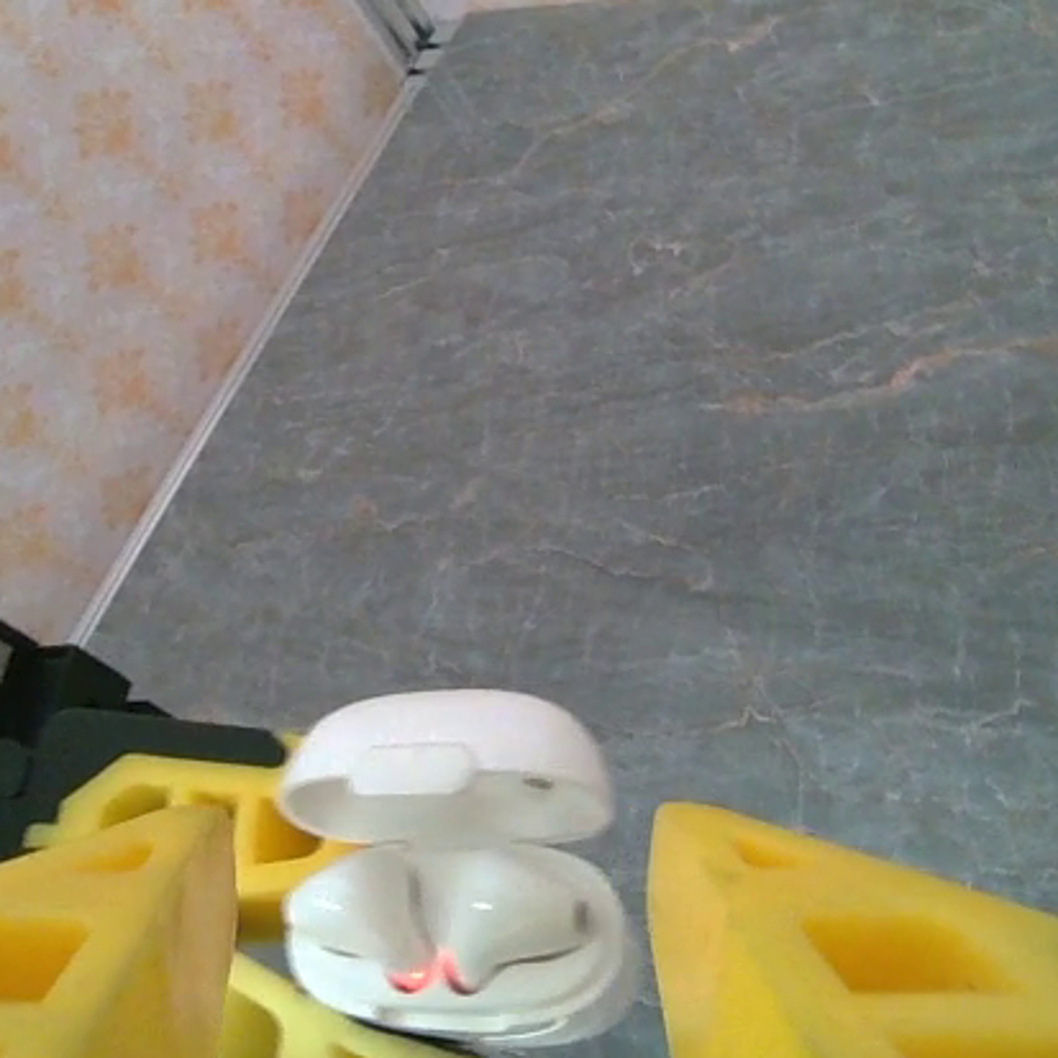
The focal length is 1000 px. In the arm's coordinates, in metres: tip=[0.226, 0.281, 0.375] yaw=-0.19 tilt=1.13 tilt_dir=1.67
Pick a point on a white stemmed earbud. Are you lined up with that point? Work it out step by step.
White stemmed earbud: at (498, 915)
Spot straight below the gripper: (622, 926)
Gap right in the image ≈ -0.012 m
Gap up in the image ≈ 0.001 m
Image right, in the arm's axes = (cos(yaw), sin(yaw)) = (cos(-0.19), sin(-0.19)) = (0.982, -0.189)
Image up, in the arm's axes = (-sin(yaw), cos(yaw)) = (0.189, 0.982)
Move = gap right × image right + gap up × image up = -0.012 × (0.982, -0.189) + 0.001 × (0.189, 0.982) = (-0.012, 0.003) m
New position = tip + move = (0.226, 0.281) + (-0.012, 0.003) = (0.214, 0.284) m
Distance to move = √((-0.012)² + 0.003²) = 0.012 m
Lined up (within 0.02 m)? 0.012 < 0.02, so yes
